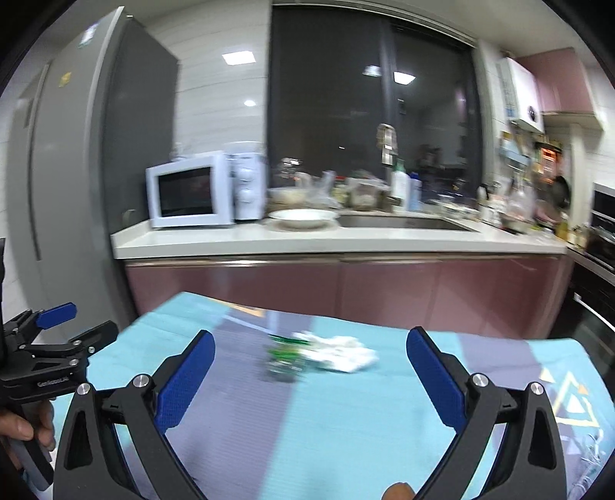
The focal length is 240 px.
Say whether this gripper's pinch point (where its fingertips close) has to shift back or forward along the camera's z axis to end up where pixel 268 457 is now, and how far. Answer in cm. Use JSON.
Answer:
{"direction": "forward", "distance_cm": 5.2}

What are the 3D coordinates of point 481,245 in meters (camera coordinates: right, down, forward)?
(0.614, -0.076, 0.680)

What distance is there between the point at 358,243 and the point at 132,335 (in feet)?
1.95

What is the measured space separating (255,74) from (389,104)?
760mm

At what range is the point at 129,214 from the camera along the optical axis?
67.7 centimetres

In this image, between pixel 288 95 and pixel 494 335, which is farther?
pixel 288 95

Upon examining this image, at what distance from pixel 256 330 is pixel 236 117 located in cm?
106.4

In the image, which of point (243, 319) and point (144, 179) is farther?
point (144, 179)

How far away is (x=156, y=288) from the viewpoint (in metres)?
0.66

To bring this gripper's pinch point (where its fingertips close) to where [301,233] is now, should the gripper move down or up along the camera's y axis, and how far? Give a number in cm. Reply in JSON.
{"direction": "up", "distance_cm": 13.4}

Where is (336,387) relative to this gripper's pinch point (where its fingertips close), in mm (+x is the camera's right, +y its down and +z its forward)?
(34, 120, 149)

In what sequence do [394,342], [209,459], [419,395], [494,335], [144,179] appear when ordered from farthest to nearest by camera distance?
[494,335]
[144,179]
[394,342]
[419,395]
[209,459]

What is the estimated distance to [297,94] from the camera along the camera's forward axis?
1.03 meters

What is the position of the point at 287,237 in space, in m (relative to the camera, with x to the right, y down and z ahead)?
(-0.061, -0.080, 0.650)

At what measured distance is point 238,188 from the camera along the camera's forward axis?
2.523 ft

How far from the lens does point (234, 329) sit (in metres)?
0.39

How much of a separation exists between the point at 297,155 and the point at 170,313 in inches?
40.76

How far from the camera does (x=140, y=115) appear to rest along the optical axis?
623mm

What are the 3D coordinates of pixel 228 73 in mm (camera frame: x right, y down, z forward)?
(-416, -999, 861)

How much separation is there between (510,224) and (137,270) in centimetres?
167.2

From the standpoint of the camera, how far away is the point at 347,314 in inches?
28.79

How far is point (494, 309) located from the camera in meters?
0.80

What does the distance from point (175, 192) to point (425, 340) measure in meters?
0.90

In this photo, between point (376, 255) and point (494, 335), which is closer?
point (376, 255)

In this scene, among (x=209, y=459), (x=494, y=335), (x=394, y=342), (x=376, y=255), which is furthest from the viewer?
(x=494, y=335)

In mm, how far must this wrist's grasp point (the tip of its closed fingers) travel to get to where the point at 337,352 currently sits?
216

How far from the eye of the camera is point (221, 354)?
0.33m
